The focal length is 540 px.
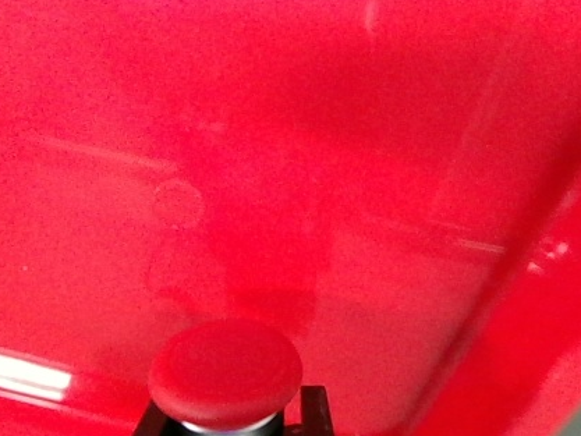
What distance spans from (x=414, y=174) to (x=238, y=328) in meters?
0.066

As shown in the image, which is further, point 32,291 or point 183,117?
point 32,291

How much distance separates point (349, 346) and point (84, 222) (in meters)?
0.099

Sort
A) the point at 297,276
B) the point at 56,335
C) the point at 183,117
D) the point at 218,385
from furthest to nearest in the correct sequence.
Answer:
the point at 56,335 → the point at 297,276 → the point at 183,117 → the point at 218,385

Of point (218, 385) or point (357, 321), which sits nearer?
point (218, 385)

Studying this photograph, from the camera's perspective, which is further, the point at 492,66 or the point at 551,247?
the point at 551,247

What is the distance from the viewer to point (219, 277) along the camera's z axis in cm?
17.9

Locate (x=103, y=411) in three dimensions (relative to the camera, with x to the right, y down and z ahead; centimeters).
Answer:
(-7.6, 7.9, 21.5)

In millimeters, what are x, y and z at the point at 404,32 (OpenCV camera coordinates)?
(28, -46, 137)

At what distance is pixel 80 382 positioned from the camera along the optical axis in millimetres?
209

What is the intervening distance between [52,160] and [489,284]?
14.2 centimetres

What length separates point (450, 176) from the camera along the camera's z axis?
156 mm

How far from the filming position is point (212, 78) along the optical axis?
5.72 inches

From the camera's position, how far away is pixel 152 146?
0.157 meters

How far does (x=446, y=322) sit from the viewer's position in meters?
0.183

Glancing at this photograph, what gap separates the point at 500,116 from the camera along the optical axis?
0.479 feet

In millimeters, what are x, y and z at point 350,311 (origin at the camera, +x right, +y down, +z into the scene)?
(20, 32, 183)

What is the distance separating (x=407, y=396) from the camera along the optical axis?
20.2 cm

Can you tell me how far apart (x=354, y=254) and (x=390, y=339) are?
38 mm

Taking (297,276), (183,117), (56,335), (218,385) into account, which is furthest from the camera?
(56,335)

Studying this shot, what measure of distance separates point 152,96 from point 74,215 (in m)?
0.050

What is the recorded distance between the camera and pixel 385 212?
16.3cm

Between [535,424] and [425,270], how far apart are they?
0.190ft
